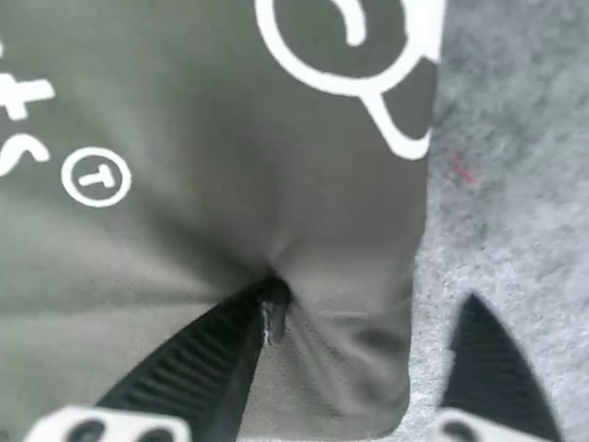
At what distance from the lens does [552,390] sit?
16.5 cm

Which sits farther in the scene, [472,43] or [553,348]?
[553,348]

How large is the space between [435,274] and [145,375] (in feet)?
0.272

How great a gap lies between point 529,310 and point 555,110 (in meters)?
0.070

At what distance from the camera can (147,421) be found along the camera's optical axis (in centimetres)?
7.5

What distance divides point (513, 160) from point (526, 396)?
55 mm

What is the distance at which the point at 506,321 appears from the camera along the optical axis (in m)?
0.140

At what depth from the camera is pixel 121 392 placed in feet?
0.270

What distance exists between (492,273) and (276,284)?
65mm

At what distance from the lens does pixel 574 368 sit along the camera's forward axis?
15.8cm

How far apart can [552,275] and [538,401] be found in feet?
0.193

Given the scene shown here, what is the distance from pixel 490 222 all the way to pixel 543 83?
3.8 centimetres

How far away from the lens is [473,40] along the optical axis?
0.284 ft

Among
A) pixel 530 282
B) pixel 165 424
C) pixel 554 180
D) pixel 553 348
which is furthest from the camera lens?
pixel 553 348

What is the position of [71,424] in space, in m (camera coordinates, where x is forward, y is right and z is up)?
(0.072, -0.040, -0.035)

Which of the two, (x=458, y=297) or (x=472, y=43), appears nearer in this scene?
(x=472, y=43)

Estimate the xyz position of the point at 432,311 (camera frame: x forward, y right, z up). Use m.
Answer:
(0.131, 0.040, -0.028)

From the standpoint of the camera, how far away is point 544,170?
0.350 feet

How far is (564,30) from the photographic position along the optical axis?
87 mm

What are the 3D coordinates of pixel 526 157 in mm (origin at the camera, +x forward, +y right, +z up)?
(104, 56, 16)

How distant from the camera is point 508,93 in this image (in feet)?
0.308

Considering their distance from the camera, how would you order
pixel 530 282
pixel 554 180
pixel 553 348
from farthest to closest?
1. pixel 553 348
2. pixel 530 282
3. pixel 554 180

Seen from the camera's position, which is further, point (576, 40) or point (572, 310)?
point (572, 310)
